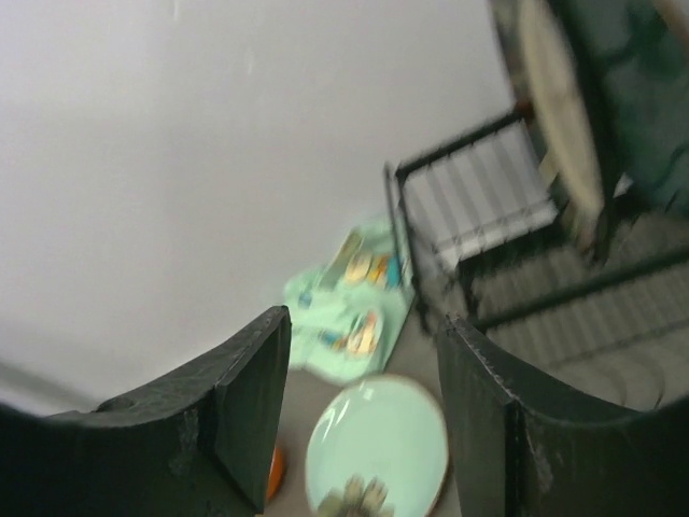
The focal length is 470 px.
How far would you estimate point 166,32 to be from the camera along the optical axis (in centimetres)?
47.1

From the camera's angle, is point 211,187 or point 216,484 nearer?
point 216,484

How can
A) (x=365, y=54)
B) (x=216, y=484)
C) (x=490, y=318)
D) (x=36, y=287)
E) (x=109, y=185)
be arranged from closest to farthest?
(x=216, y=484) → (x=490, y=318) → (x=365, y=54) → (x=109, y=185) → (x=36, y=287)

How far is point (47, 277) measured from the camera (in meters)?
0.727

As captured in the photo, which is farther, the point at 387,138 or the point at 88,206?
the point at 88,206

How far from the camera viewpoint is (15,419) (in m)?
0.040

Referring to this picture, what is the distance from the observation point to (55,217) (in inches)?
25.32

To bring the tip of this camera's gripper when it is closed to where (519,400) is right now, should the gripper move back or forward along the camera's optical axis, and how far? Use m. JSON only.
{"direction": "back", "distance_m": 0.073}

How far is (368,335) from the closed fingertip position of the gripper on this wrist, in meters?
0.533

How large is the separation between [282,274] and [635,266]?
52.4 centimetres

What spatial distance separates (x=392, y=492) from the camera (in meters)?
0.526

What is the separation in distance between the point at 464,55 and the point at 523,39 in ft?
0.483

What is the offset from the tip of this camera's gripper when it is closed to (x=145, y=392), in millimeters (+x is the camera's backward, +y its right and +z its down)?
(64, -41, 4)

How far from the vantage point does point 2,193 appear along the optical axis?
614 millimetres

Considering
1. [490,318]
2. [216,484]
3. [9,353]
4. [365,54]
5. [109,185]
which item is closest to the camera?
[216,484]

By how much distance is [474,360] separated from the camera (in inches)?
3.88

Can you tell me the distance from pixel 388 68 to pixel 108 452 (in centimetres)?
50.3

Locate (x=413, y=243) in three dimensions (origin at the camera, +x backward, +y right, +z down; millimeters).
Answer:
(-406, 61, -13)

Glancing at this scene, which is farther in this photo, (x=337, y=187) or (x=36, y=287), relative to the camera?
(x=36, y=287)

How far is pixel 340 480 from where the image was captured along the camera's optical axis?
0.571 m

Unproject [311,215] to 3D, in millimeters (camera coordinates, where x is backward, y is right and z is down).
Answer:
(-643, -43, -58)

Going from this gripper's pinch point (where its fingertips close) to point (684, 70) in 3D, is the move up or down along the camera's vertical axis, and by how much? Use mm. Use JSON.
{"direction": "up", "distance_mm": 114}

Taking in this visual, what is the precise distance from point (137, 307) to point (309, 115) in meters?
0.461

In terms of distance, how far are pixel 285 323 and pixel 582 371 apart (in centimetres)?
45.4

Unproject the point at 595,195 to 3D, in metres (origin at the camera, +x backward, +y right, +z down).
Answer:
(-0.301, 0.168, -0.042)

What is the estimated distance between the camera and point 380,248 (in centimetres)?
65.5

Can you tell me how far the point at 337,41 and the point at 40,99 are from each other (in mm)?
331
